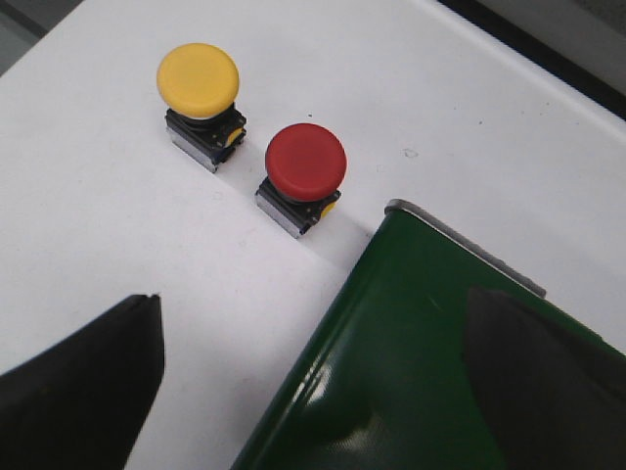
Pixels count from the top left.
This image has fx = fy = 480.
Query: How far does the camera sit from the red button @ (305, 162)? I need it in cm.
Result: About 22.3cm.
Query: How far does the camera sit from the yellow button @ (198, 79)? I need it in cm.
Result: About 22.8cm.
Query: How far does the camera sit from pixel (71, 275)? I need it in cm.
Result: About 26.7cm.
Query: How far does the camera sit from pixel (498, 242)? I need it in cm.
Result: About 30.5cm.
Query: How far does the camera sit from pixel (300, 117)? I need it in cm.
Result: About 31.3cm.
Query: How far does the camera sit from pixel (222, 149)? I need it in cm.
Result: About 26.4cm.
